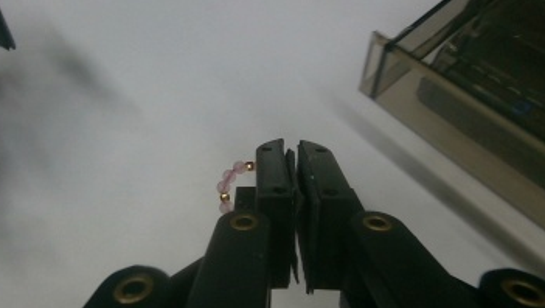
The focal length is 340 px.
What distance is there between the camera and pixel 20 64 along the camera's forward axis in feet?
0.793

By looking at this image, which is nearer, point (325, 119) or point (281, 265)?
point (281, 265)

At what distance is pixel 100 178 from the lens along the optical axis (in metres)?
0.194

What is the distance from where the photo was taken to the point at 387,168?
19.2 centimetres

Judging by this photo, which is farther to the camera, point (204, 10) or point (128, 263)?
point (204, 10)

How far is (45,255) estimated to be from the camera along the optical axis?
0.172m

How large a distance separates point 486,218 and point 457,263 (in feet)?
0.100

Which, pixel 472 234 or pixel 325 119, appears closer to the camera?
pixel 472 234

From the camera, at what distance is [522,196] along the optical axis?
4.11 inches

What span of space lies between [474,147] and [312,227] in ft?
0.207

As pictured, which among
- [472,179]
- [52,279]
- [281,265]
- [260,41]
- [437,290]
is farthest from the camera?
[260,41]

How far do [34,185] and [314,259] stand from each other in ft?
0.621

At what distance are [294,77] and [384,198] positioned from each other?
0.098 m

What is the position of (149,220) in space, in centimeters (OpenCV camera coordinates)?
(-6.7, 3.6, 18.1)

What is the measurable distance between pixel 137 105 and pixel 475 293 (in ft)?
0.691

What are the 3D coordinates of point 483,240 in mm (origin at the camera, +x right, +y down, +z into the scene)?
(104, 43, 171)

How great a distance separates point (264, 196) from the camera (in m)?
0.078

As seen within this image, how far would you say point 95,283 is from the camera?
6.50 inches

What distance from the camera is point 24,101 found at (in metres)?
0.224

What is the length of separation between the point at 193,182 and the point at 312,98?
9.2cm

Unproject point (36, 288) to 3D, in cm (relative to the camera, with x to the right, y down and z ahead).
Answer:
(-12.0, 6.8, 16.5)

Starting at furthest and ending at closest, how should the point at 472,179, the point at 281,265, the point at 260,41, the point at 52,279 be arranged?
the point at 260,41 > the point at 472,179 > the point at 52,279 > the point at 281,265

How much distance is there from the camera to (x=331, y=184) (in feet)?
0.262
